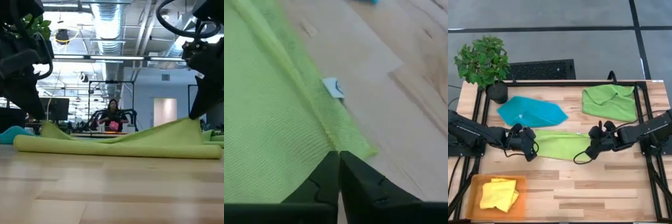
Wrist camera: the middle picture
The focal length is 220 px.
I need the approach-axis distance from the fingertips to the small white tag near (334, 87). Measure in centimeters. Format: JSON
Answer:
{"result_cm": 9.2}
